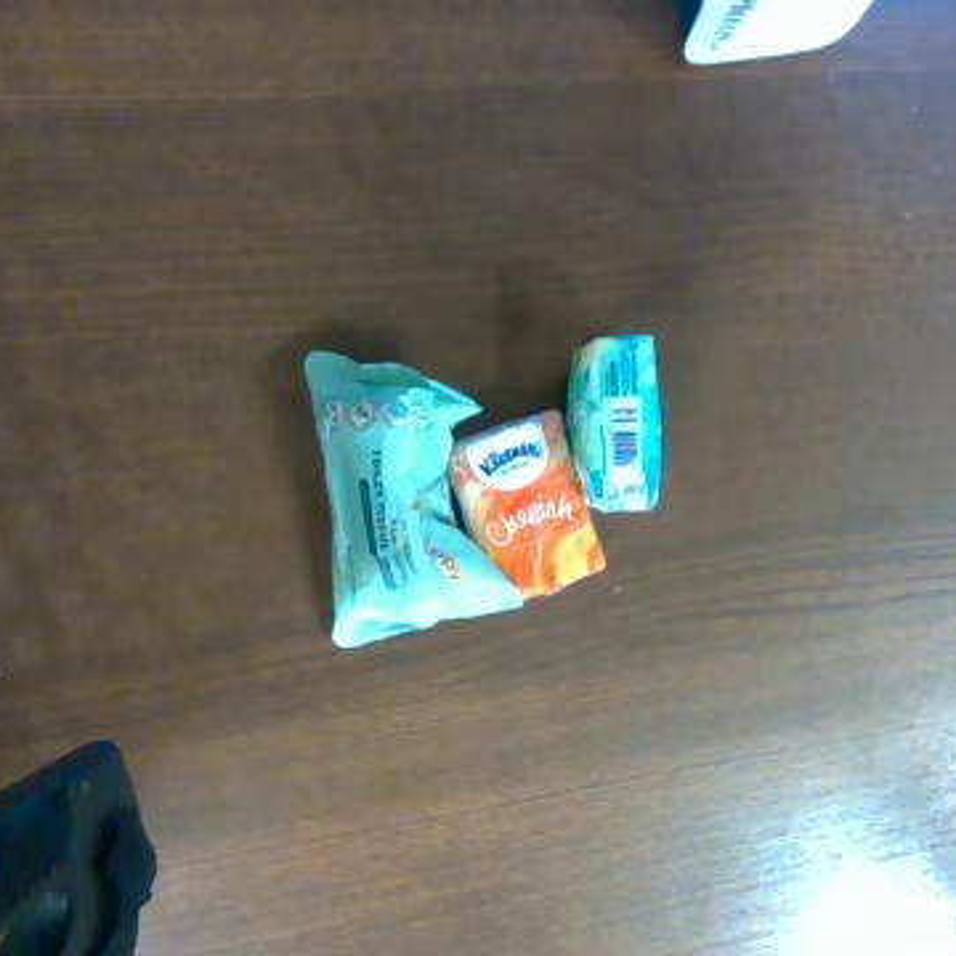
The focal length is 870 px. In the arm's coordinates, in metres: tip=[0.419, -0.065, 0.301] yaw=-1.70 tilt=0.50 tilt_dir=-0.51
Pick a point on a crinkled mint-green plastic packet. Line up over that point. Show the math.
Crinkled mint-green plastic packet: at (420, 580)
Going straight down, the gripper lands at: (436, 563)
Gap right in the image: about -0.006 m
Gap up in the image: about -0.007 m
Image right, in the arm's axes = (cos(yaw), sin(yaw)) = (cos(-1.70), sin(-1.70)) = (-0.129, -0.992)
Image up, in the arm's axes = (-sin(yaw), cos(yaw)) = (0.992, -0.129)
Move = gap right * image right + gap up * image up = -0.006 * (-0.129, -0.992) + (-0.007) * (0.992, -0.129) = (-0.006, 0.007) m
New position = tip + move = (0.419, -0.065) + (-0.006, 0.007) = (0.413, -0.058) m
Distance to move = sqrt((-0.006)^2 + 0.007^2) = 0.009 m
Lined up to begin with (within 0.02 m)? 0.009 < 0.02, so yes
